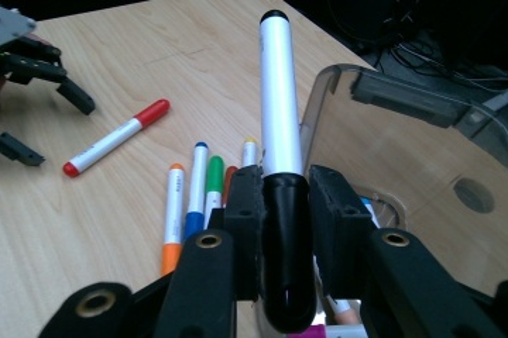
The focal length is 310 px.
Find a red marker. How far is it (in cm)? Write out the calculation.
Pixel: (157, 110)
Opposite edges: (65, 173), (168, 101)
Apparent size = √((168 − 65)² + (173 − 101)²) = 126 px
Actual size ≈ 13.3 cm
Depth = focal length × actual size ÷ apparent size = 310 × 13.3 ÷ 126 = 32.7 cm
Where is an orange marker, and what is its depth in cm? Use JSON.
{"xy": [172, 224], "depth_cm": 27.5}
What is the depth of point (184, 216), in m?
0.296
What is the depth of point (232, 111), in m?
0.389
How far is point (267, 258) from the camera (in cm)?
8.7
